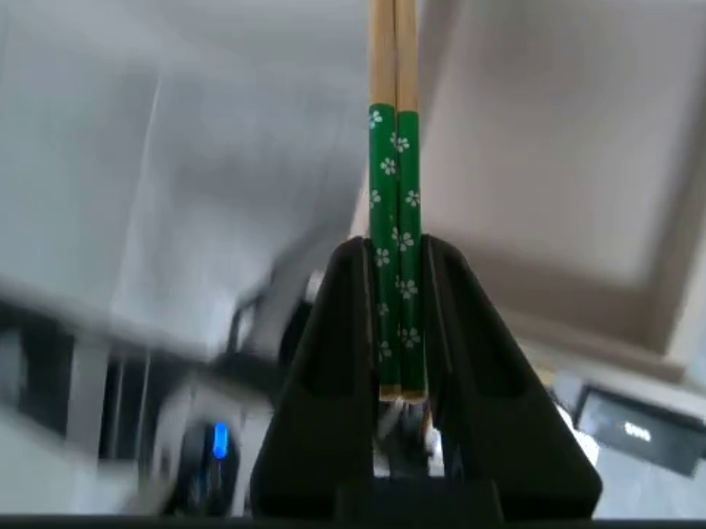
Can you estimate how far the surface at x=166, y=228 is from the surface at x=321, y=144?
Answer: 20.2 inches
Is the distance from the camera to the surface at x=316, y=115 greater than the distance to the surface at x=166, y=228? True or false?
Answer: False
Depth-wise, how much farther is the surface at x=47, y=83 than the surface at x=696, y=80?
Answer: 19.6 inches
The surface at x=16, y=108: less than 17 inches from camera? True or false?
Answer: False
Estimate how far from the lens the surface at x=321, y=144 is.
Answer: 44.0 inches
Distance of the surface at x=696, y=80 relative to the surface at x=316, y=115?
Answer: 30.0 inches
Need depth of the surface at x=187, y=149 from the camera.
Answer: 50.3 inches
